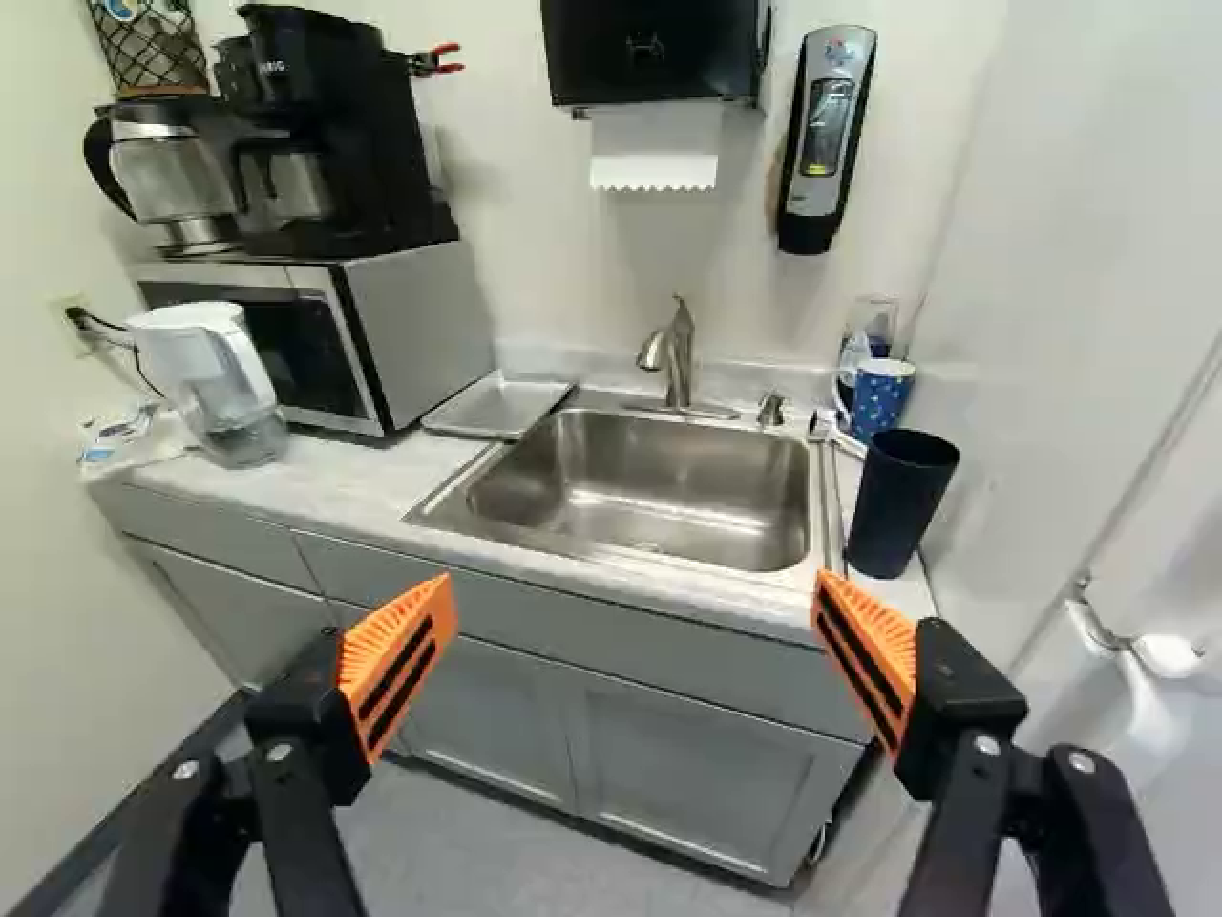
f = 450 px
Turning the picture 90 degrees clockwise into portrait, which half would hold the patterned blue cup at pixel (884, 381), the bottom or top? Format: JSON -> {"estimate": "bottom"}
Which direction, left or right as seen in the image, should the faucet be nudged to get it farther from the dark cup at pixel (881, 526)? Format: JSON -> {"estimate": "left"}
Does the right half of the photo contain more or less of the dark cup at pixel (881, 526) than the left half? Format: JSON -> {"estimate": "more"}
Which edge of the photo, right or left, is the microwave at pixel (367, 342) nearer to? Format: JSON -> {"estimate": "left"}
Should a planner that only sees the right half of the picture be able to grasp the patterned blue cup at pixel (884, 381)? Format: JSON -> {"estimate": "yes"}
